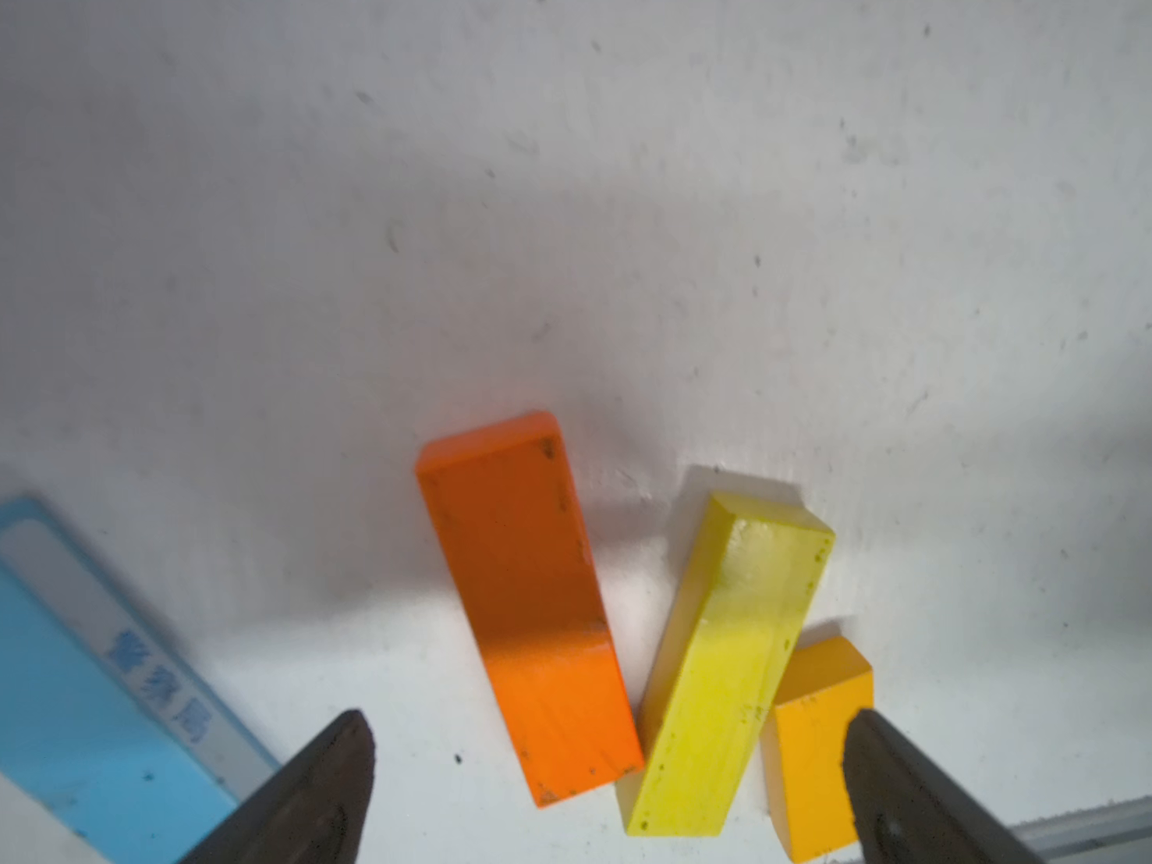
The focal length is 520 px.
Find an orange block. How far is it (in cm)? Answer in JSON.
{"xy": [520, 592], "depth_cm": 11.0}
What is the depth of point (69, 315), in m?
0.093
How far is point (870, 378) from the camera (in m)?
0.128
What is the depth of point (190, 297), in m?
0.096
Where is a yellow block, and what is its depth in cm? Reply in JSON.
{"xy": [731, 657], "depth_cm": 13.1}
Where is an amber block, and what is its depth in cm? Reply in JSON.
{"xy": [815, 739], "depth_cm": 14.4}
